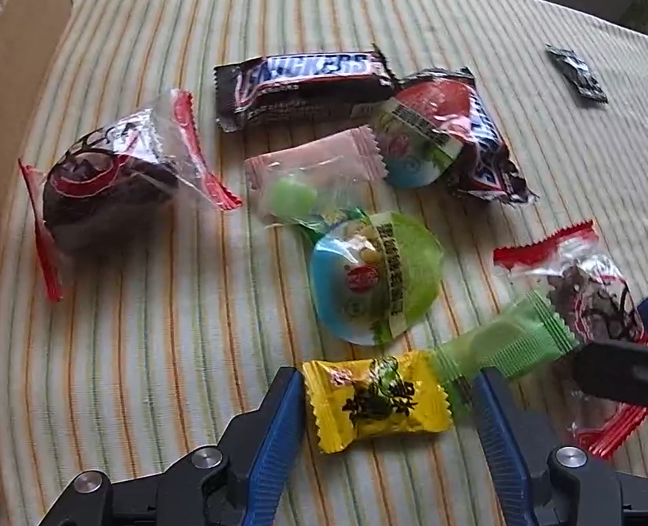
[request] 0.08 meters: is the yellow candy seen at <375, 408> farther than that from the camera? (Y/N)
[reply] Y.
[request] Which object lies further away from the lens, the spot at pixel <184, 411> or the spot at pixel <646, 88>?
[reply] It would be the spot at pixel <646, 88>.
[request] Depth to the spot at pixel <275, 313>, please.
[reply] It's 0.139 meters away.
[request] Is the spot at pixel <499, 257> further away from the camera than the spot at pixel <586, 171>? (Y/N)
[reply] N.
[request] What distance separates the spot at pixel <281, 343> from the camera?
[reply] Roughly 0.135 meters.
